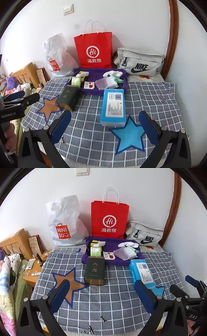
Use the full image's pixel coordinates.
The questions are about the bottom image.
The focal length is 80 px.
Say how much deeper the spot at x=94, y=236 sits than the spot at x=73, y=299. (Unit: inches) 10.3 inches
I'm checking: the spot at x=152, y=270 further than 30 inches from the camera? no
Estimate the distance from the camera to the spot at x=119, y=221. (Unit: inches) 17.9 inches
distance the spot at x=94, y=236 and the spot at x=94, y=205
(Unit: inches) 8.6 inches
Estimate the distance from the camera to the spot at x=46, y=279. (Unit: inches) 12.5 inches
